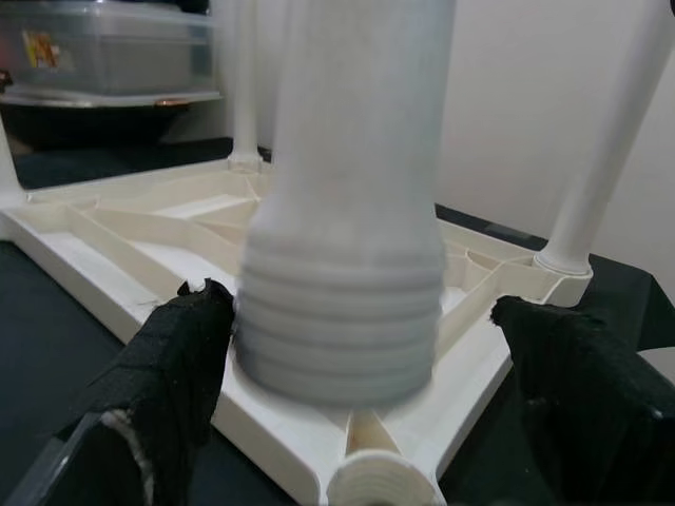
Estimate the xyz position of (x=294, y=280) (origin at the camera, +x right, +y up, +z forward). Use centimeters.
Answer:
(-1.0, -0.6, 8.8)

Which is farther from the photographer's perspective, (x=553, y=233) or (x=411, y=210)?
(x=553, y=233)

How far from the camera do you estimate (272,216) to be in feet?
0.306

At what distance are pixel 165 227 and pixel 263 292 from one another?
382 mm

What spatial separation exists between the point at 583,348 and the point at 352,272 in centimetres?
4.3

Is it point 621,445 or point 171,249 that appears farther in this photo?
point 171,249

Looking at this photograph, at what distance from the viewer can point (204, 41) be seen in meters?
0.835

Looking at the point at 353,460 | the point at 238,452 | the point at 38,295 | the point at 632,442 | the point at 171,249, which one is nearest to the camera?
the point at 632,442

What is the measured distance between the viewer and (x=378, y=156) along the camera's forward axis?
3.41 inches

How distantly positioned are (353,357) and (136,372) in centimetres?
4.2

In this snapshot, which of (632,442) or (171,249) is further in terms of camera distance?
(171,249)

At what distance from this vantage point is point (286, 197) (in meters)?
0.092

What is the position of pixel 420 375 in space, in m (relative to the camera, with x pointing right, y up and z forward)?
(0.018, -0.029, 0.100)

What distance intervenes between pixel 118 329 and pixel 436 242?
29.1 cm

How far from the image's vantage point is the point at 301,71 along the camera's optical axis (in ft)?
0.285

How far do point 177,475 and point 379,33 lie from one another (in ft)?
0.275

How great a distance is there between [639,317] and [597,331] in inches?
18.22

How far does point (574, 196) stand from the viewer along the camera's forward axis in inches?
16.63

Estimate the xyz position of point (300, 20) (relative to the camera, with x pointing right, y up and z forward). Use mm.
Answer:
(-8, 47, 86)

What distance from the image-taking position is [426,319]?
0.098 m

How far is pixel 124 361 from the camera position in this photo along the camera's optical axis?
6.5cm

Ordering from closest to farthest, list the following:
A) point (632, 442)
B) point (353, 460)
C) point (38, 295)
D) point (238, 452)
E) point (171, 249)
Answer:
point (632, 442) < point (353, 460) < point (238, 452) < point (38, 295) < point (171, 249)

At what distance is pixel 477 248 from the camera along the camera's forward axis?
0.490 metres
